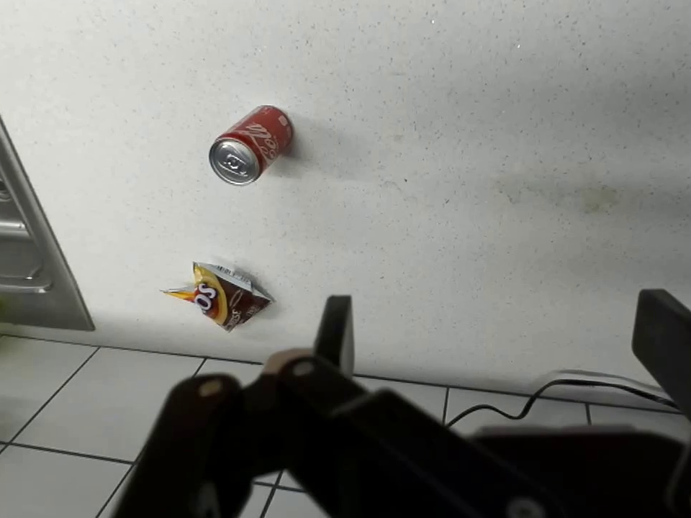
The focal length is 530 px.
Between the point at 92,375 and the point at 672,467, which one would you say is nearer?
the point at 672,467

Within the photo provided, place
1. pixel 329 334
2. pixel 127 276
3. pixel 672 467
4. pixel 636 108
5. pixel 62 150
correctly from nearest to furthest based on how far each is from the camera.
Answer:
pixel 672 467, pixel 329 334, pixel 636 108, pixel 62 150, pixel 127 276

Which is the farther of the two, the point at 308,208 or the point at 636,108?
the point at 308,208

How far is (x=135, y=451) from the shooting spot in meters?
0.76

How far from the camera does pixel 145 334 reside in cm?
91.6

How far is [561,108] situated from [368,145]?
8.49 inches

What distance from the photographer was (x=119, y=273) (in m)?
0.85

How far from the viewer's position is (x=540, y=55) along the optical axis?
0.51m

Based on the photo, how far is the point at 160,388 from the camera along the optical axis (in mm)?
855

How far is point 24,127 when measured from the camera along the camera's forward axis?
0.75m

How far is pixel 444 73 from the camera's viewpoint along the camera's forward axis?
0.55m

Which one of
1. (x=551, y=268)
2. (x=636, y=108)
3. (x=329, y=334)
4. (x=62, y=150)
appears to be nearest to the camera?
(x=329, y=334)

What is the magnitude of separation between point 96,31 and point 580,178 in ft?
1.89

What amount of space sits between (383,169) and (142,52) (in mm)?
307

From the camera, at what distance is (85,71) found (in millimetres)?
671

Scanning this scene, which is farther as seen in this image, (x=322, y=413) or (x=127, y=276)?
(x=127, y=276)

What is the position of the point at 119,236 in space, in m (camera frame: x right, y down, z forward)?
(-0.328, -0.033, 0.807)

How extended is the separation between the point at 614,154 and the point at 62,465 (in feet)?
2.62

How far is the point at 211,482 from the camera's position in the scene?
3.63 inches

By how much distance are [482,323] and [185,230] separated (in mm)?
434

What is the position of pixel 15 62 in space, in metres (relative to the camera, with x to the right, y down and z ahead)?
(-0.403, -0.241, 0.692)

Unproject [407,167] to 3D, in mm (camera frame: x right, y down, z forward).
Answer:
(73, -108, 617)

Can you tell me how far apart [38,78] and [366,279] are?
1.577 ft
